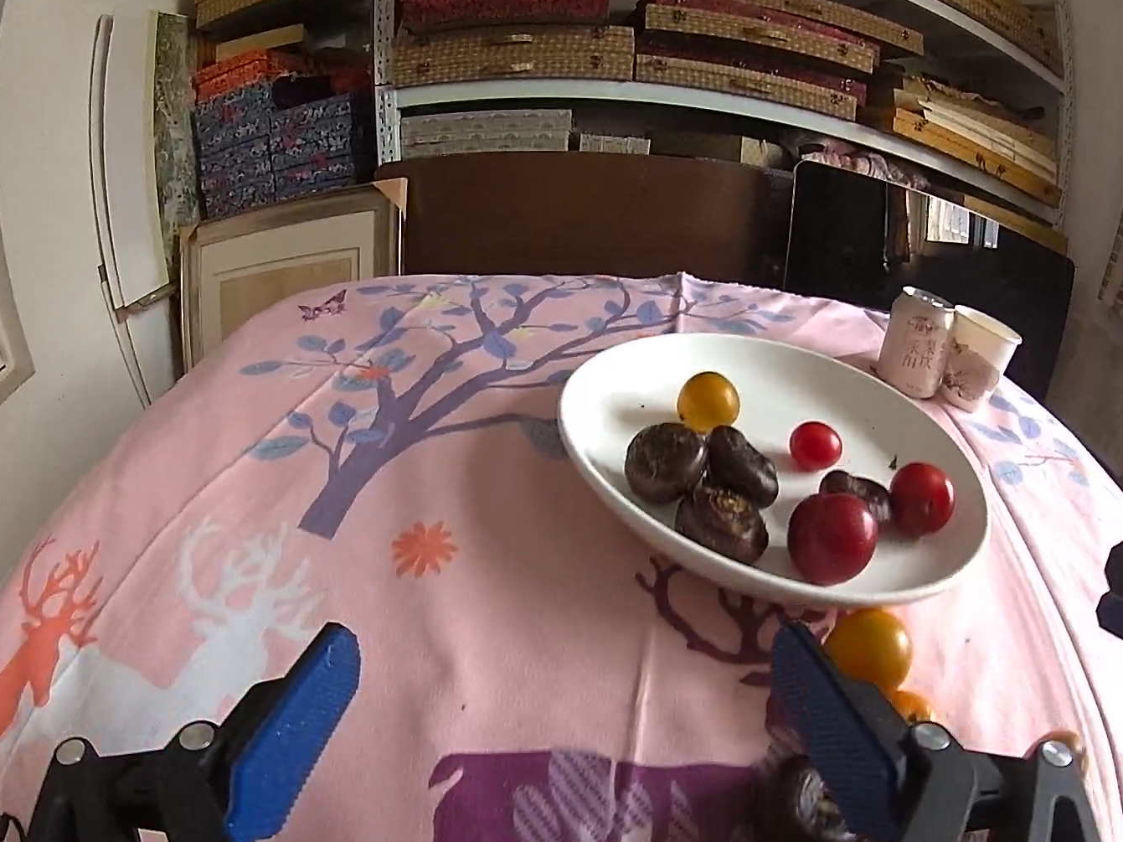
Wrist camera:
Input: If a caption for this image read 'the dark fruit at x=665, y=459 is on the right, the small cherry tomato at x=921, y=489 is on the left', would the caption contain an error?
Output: yes
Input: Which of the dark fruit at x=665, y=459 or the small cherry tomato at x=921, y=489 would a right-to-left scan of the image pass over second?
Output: the dark fruit
